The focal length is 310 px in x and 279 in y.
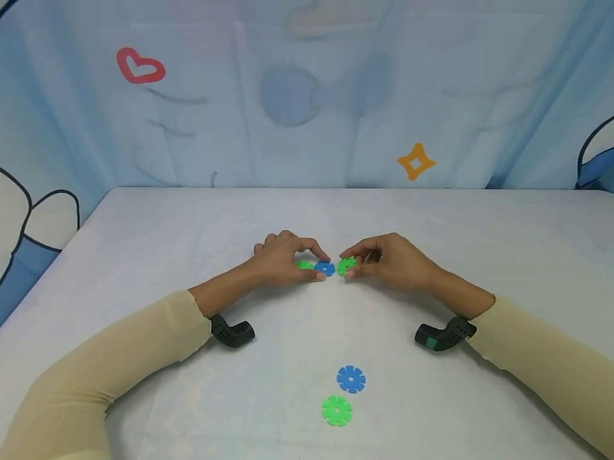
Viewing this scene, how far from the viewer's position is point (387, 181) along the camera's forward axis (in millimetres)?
648

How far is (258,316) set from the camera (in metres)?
0.44

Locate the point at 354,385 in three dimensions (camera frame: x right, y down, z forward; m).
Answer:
(0.055, 0.202, 0.373)

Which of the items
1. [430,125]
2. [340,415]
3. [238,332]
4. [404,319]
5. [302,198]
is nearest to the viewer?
[340,415]

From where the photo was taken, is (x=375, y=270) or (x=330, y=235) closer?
(x=375, y=270)

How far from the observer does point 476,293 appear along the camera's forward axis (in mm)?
378

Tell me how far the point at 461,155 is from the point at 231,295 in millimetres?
486

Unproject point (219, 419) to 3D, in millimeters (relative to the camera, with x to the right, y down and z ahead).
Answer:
(-98, 235, 343)

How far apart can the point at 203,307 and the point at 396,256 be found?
0.851 ft

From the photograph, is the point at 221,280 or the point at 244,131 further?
the point at 244,131

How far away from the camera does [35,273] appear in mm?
466

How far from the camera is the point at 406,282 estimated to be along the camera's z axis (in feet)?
1.36

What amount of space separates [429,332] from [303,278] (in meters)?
0.17

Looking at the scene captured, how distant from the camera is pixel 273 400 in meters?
0.36

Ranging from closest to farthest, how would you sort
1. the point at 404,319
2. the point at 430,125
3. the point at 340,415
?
1. the point at 340,415
2. the point at 404,319
3. the point at 430,125

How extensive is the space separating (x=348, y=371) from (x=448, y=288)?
162 mm

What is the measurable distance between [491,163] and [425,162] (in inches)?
5.14

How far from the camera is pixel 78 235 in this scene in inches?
21.32

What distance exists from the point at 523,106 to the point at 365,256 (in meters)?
0.37

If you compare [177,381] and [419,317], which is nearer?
[177,381]

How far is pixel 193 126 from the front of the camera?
0.55m

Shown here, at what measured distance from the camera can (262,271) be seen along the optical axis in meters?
0.41

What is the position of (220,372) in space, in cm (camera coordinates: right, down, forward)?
(-10.8, 19.6, 38.0)
